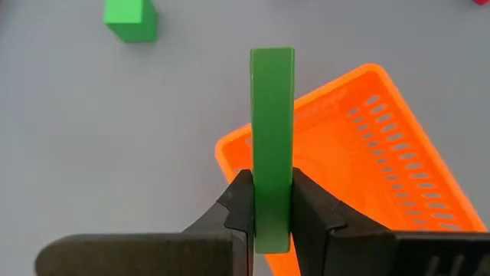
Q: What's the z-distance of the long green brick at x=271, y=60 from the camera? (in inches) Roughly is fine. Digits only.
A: 3
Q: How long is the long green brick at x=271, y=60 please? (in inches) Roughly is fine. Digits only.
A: 3
